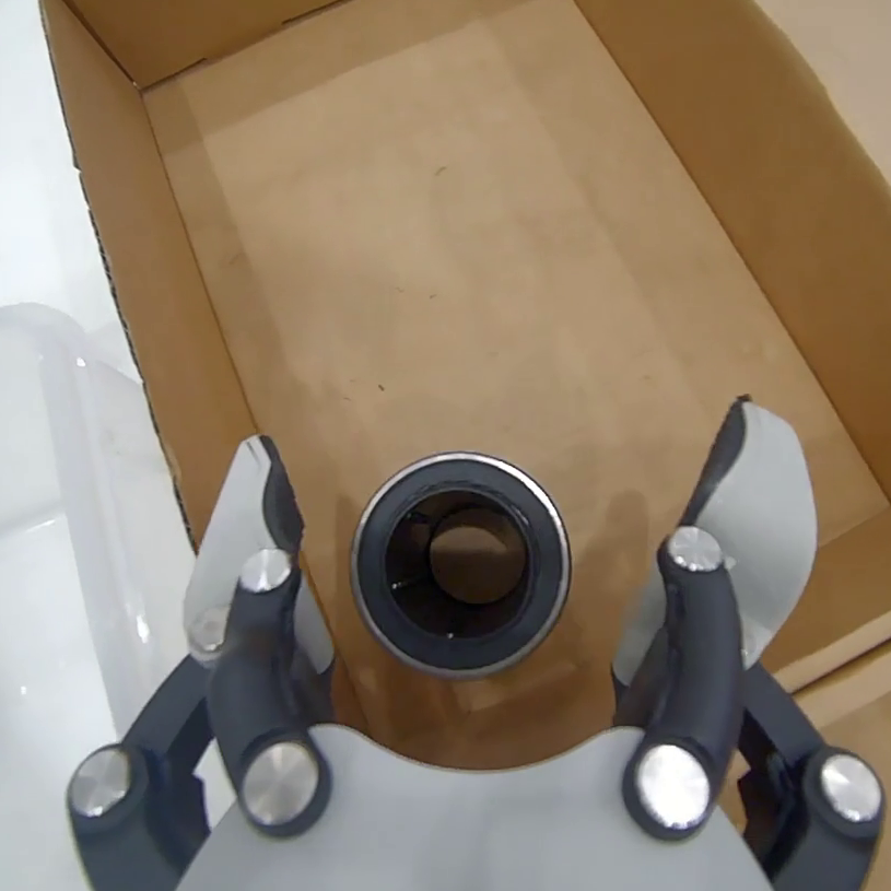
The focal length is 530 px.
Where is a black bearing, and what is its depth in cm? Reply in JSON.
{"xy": [461, 560], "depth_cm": 18.4}
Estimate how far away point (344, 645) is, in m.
0.18
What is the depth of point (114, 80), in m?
0.21
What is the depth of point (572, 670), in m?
0.18
